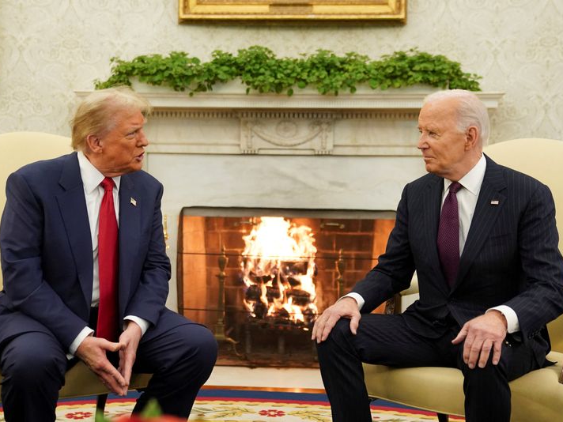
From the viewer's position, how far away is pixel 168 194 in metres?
4.62

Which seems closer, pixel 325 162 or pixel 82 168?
pixel 82 168

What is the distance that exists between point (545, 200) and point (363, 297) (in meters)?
0.69

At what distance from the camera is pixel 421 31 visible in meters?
4.58

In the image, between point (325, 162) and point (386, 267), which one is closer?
point (386, 267)

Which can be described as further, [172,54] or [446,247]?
[172,54]

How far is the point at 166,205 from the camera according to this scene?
15.2 ft

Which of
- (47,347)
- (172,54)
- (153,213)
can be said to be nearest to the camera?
(47,347)

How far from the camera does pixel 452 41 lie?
4.56 m

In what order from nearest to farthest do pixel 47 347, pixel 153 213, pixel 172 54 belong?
pixel 47 347 → pixel 153 213 → pixel 172 54

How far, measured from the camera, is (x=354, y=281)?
14.9 ft

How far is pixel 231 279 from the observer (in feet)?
15.1

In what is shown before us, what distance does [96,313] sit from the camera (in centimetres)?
240

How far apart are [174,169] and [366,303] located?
7.93 ft

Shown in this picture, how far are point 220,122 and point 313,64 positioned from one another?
0.72 meters

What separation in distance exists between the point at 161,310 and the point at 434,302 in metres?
0.95

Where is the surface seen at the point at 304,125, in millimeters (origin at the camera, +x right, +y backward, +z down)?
(147, -4481, -541)

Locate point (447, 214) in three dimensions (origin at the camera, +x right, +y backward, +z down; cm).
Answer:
(57, -245, 1)

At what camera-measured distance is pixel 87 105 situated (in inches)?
96.7

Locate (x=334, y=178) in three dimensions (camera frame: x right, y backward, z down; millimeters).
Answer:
(336, -4536, -205)

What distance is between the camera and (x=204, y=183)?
4604mm

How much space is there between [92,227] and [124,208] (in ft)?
0.42

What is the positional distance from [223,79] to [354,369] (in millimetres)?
2438
